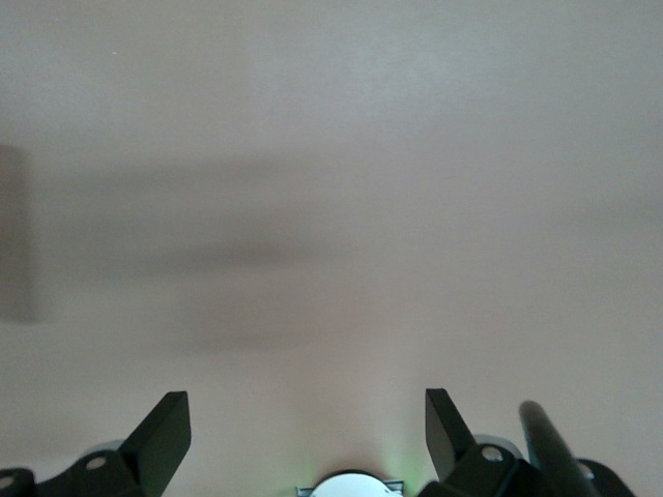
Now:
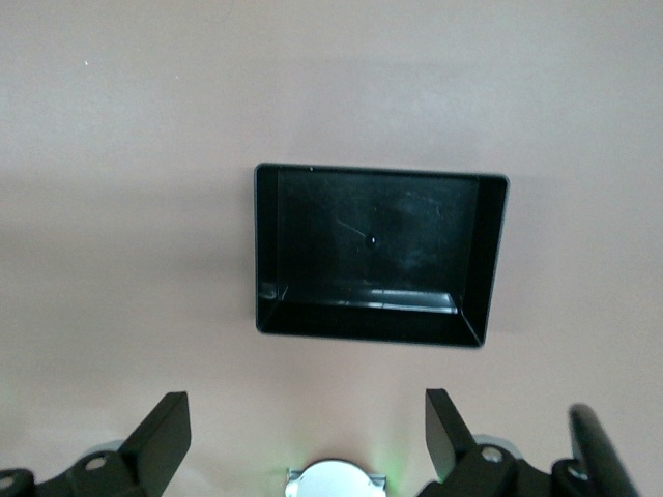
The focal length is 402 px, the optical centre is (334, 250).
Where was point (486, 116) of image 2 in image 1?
[493, 78]
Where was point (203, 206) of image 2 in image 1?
[168, 211]
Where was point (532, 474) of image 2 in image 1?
on the gripper
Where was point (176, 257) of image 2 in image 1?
[142, 273]
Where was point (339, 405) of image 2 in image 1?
[347, 414]
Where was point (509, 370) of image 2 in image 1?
[526, 355]
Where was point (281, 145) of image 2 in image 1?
[255, 130]
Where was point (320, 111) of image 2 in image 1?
[299, 85]
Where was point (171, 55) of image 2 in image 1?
[104, 25]
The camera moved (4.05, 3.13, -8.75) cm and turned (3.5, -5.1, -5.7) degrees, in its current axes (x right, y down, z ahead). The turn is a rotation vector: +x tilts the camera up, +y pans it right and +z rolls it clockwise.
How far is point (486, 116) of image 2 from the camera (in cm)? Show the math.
Match in image 1: (493, 78)
Lens distortion: small
Without the rotation = (493, 78) rotated by (-3.5, 5.1, 5.7) degrees = (547, 118)
Parallax in x = 547 - 486 = 61 px
Pixels from centre = 547 - 334 = 213 px
Depth = (focal length × move right - pixels from centre × move ahead) / parallax = (402 × 4.05 - 213 × (-8.75)) / 61 = (1628.1 - (-1863.75)) / 61 = 3491.85 / 61 = 57.2 cm
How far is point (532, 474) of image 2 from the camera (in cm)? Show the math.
Match in image 1: it moves with the camera, so can't triangulate
Depth ≈ 10.3 cm
